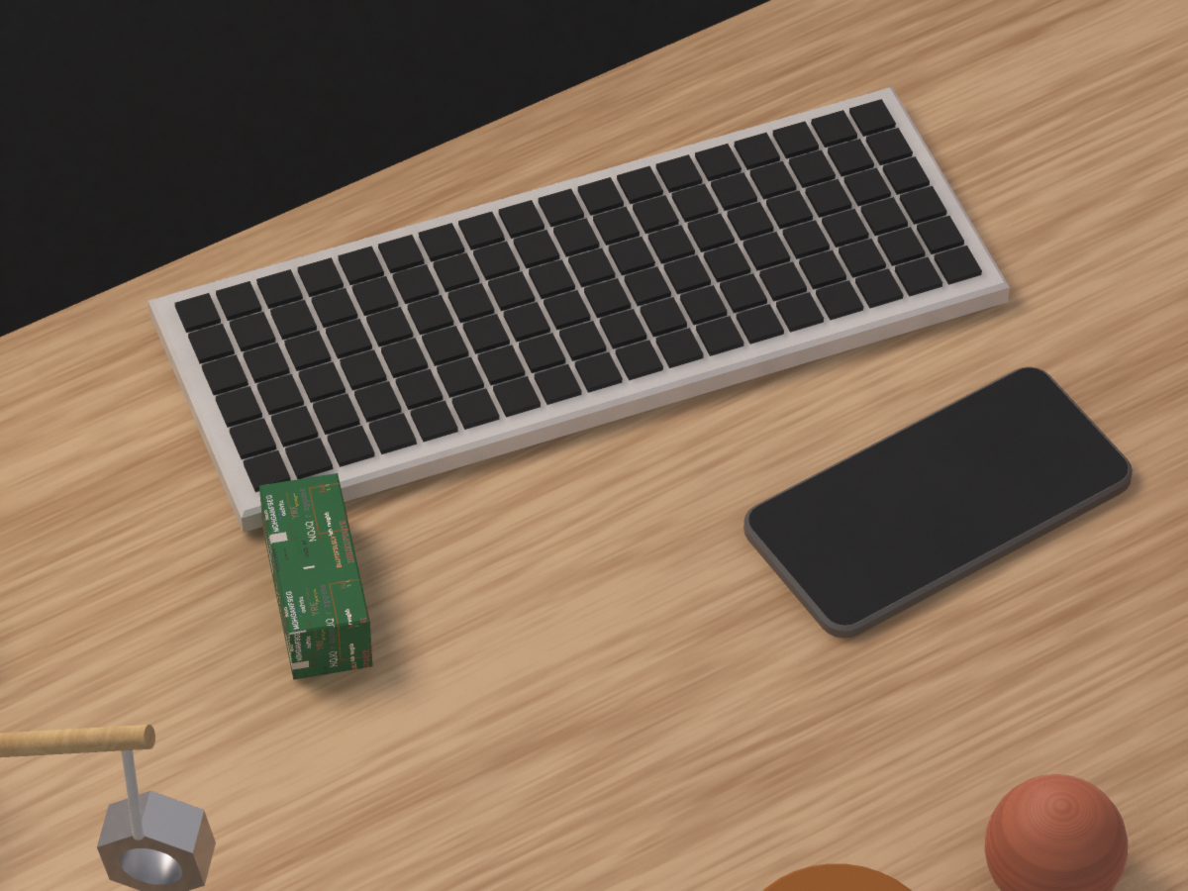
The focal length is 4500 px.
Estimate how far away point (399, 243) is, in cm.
200.0
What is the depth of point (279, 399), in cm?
194.4
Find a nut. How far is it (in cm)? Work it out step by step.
Location: (161, 846)
Opposite edges: (102, 828), (211, 859)
Size in pixels = √((211 − 102)² + (859 − 828)²) = 113 px
True size ≈ 3.6 cm
Depth = focal length × true size ÷ size in pixels = 4500 × 3.6 ÷ 113 = 143.4 cm
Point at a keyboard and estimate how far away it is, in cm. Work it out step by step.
Location: (575, 303)
Opposite edges: (193, 417), (950, 189)
Size in pixels = √((950 − 193)² + (417 − 189)²) = 791 px
True size ≈ 35.8 cm
Depth = focal length × true size ÷ size in pixels = 4500 × 35.8 ÷ 791 = 203.7 cm
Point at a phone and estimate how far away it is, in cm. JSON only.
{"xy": [937, 501], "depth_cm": 192.1}
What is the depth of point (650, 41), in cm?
254.3
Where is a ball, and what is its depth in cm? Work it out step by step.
Location: (1055, 838)
Opposite edges: (986, 832), (1126, 832)
Size in pixels = 1126 − 986 = 140 px
True size ≈ 5.5 cm
Depth = focal length × true size ÷ size in pixels = 4500 × 5.5 ÷ 140 = 176.8 cm
